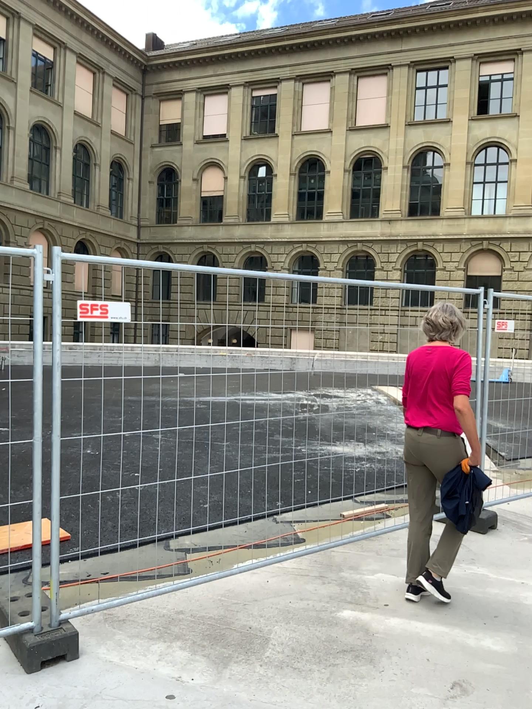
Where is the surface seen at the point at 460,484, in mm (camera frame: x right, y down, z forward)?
(1129, 774, 3465)

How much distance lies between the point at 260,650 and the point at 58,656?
0.97m

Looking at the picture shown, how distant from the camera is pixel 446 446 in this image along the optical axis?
3391 millimetres

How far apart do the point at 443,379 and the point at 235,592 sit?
70.0 inches

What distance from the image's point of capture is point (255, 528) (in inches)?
182

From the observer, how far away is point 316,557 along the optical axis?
13.6ft

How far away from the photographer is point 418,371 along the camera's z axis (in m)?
3.45

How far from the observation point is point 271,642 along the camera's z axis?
3.03m

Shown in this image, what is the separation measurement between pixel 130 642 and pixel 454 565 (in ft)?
7.38

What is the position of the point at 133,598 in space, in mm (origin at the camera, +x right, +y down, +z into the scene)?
(-783, 1436, 3457)

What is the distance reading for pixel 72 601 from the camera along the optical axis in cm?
341

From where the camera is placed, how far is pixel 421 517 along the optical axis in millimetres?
3467

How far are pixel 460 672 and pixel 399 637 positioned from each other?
1.24ft

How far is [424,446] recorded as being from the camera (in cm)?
338

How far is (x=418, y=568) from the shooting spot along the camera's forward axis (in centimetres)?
351

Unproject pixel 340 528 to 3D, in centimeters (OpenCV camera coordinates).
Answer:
(58, 140, 470)
